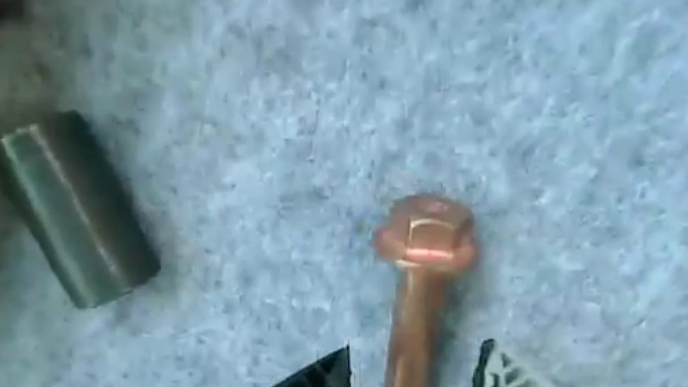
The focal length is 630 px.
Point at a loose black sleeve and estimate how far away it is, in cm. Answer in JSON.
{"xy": [72, 210], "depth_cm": 11.2}
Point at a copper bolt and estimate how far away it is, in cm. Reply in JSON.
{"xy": [418, 328], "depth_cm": 12.5}
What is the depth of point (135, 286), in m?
0.119
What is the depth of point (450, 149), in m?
0.116
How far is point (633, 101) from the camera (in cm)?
11.2
